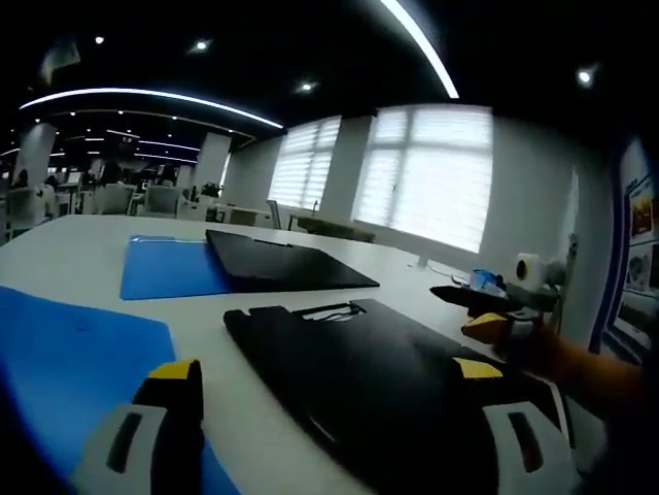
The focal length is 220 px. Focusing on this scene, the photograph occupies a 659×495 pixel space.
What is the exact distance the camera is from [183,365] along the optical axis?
3.03 inches

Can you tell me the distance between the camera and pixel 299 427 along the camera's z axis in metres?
0.100

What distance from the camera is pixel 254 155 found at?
5091 millimetres

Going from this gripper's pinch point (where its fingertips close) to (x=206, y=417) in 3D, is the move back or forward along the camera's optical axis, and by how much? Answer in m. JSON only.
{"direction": "back", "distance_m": 0.039}

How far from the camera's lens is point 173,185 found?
6.893 feet

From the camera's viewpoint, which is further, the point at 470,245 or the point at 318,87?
the point at 318,87

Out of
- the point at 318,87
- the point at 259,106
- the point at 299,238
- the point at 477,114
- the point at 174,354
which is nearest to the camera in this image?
the point at 174,354

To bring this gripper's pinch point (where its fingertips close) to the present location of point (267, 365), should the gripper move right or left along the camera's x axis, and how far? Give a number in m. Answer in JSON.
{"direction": "left", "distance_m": 0.036}

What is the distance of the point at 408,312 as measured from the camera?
1.098ft

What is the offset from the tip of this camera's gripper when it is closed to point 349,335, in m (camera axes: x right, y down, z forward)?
(0.024, 0.019, 0.071)

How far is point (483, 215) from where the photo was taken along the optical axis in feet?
5.694

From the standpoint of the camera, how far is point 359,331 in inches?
8.28

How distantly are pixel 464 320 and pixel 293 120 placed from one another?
4.717 m

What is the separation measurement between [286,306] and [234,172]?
645.5 centimetres

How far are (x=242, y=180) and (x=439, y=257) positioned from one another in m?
5.253

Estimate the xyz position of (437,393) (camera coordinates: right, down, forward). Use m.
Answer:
(0.083, 0.099, 0.127)

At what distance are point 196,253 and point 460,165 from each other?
8.195 feet

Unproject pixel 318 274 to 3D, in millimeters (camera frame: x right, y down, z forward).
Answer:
(-14, 23, 382)

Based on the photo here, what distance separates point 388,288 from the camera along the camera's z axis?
0.464 m

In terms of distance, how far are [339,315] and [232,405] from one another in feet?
0.559

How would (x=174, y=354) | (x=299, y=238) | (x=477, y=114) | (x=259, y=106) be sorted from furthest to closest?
1. (x=259, y=106)
2. (x=477, y=114)
3. (x=299, y=238)
4. (x=174, y=354)

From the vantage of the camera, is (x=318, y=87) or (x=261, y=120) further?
(x=261, y=120)

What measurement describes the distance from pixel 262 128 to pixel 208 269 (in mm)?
5373

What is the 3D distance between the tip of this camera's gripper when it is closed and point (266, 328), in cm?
6.6

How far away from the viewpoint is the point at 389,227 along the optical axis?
2.536 meters

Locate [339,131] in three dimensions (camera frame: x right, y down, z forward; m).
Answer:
(0.202, -2.109, 3.077)

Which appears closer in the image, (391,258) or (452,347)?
(452,347)
